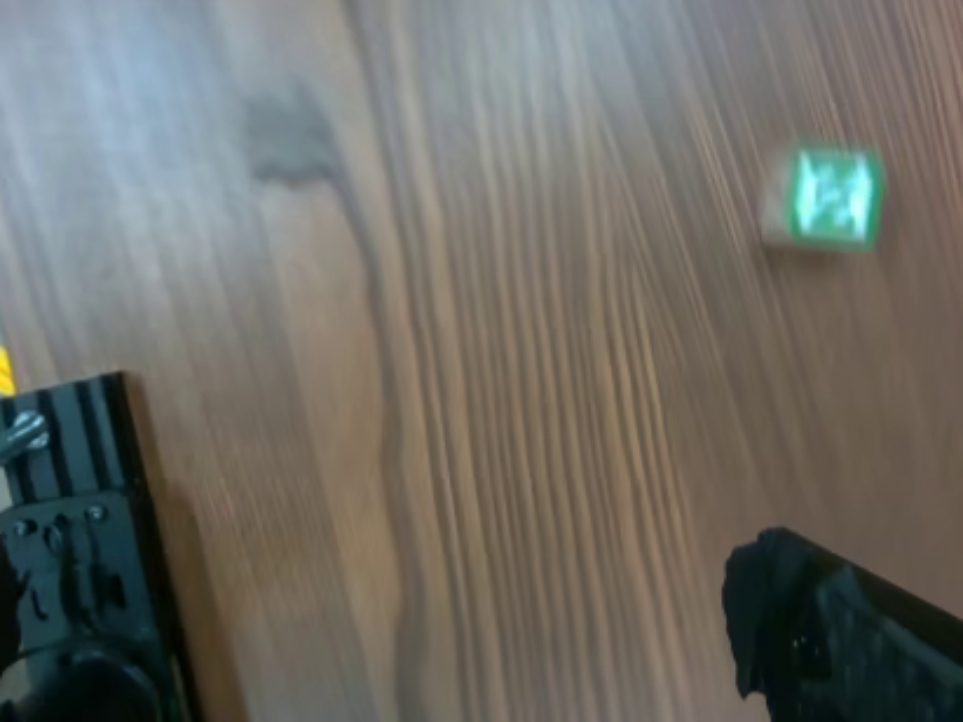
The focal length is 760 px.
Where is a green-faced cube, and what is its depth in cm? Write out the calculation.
Pixel: (837, 184)
Opposite edges: (834, 148), (834, 247)
Size in the image = 247 - 148 = 99 px
Physical size ~ 3.5 cm
Depth = focal length * physical size / size in the image = 760 * 3.5 / 99 = 26.9 cm
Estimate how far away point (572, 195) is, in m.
0.319
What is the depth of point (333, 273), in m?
0.339
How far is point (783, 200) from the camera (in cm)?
28.4
